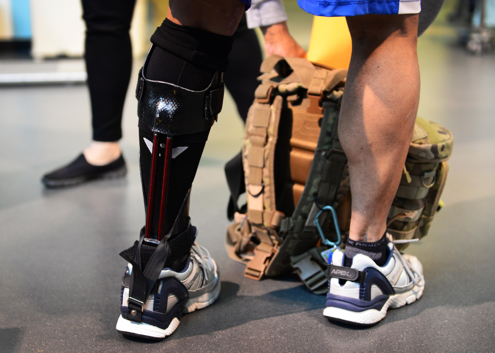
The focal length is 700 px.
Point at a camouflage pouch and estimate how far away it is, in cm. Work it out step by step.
Position in the image: (420, 182)
Edge pixels: (401, 249), (437, 124)
Apparent span = sqrt((437 - 401)^2 + (249 - 124)^2) = 130 px
Actual span ≈ 21.1 cm
Depth = focal length * actual span / apparent span = 700 * 21.1 / 130 = 113.6 cm
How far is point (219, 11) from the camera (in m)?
0.93
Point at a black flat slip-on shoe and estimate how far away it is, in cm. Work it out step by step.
Position in the image: (83, 172)
Edge pixels: (41, 180), (125, 165)
Apparent span = sqrt((125 - 41)^2 + (180 - 165)^2) = 85 px
Actual span ≈ 20.0 cm
Depth = focal length * actual span / apparent span = 700 * 20.0 / 85 = 164.7 cm
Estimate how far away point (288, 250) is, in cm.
115.6
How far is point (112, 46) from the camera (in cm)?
155.5
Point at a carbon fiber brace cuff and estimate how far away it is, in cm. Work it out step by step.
Position in the image: (177, 105)
Edge pixels: (137, 103), (220, 107)
Apparent span = sqrt((220 - 137)^2 + (107 - 103)^2) = 83 px
Actual span ≈ 11.4 cm
Depth = focal length * actual span / apparent span = 700 * 11.4 / 83 = 96.1 cm
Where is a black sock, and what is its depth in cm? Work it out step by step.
Position in the image: (186, 72)
Edge pixels: (164, 233), (192, 29)
Apparent span = sqrt((192 - 164)^2 + (233 - 29)^2) = 206 px
Actual span ≈ 28.3 cm
Depth = focal length * actual span / apparent span = 700 * 28.3 / 206 = 96.2 cm
